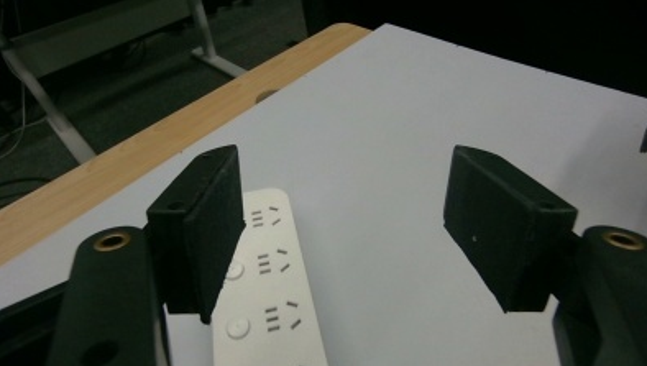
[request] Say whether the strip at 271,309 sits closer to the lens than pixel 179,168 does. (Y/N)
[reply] Y
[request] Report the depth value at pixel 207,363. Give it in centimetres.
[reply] ~24.1cm
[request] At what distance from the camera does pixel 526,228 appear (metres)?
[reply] ~0.076m
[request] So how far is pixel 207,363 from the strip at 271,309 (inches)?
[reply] ~2.4in
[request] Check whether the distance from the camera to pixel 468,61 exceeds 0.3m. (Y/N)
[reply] Y
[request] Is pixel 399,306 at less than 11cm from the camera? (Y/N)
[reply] N
